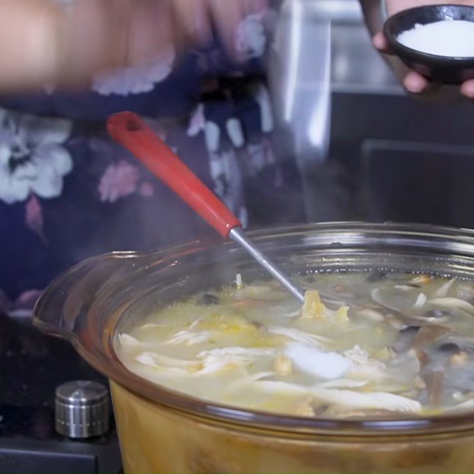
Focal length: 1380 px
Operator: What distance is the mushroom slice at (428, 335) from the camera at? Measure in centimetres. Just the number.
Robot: 84.8
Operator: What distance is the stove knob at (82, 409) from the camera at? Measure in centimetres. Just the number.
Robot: 81.3
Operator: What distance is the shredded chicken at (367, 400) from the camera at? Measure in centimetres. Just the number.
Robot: 74.1
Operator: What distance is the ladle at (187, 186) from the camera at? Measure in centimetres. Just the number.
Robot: 87.3
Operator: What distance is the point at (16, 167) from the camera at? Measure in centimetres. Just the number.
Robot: 105.8
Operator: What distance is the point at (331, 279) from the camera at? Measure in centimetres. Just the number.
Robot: 93.7
